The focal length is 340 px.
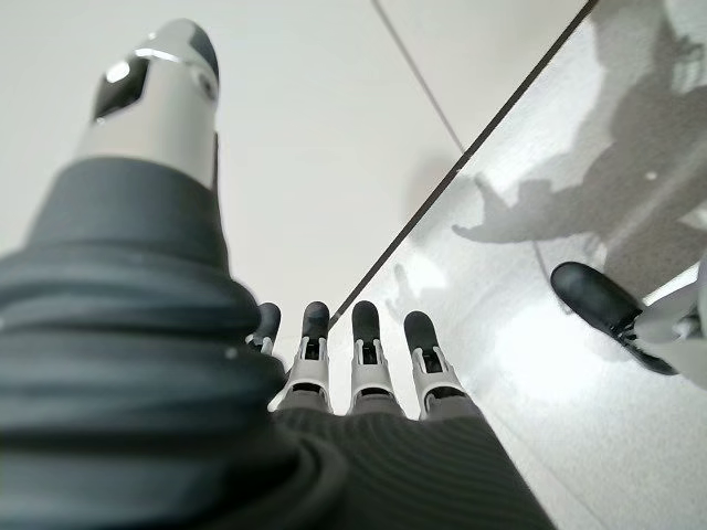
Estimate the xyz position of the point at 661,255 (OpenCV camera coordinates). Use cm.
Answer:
(47.0, 1.5, 50.9)

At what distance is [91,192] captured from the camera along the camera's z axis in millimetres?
56

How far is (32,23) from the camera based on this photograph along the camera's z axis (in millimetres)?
172

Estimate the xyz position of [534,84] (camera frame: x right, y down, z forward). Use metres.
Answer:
(0.342, -0.269, 0.598)

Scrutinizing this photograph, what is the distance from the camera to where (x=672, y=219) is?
0.51 metres

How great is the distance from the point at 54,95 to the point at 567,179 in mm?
646

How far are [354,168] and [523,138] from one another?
36.3 centimetres

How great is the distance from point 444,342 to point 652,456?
302mm

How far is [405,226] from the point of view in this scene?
2.221 ft

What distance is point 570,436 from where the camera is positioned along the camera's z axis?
542 mm

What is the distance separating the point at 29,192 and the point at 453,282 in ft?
1.93

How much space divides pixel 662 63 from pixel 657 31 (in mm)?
51

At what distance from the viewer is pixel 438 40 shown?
363mm

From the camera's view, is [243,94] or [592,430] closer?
[243,94]

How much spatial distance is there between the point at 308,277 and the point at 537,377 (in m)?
0.40

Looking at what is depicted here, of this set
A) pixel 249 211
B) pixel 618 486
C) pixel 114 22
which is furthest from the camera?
pixel 618 486

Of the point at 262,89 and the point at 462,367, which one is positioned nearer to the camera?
the point at 262,89

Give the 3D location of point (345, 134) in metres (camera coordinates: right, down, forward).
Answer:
(0.016, -0.116, 0.364)

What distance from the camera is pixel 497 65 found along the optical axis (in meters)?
0.47

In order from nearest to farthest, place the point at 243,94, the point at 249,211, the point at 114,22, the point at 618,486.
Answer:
the point at 114,22, the point at 243,94, the point at 249,211, the point at 618,486

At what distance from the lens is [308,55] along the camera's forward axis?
0.28 m

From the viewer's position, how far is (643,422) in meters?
0.51

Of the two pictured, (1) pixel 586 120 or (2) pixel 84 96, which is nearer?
(2) pixel 84 96
